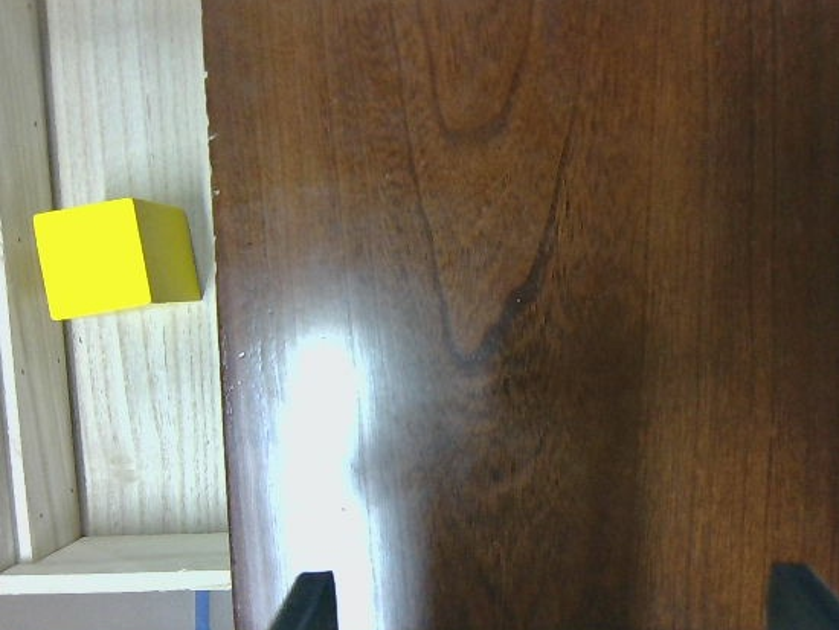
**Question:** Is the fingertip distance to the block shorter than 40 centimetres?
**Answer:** yes

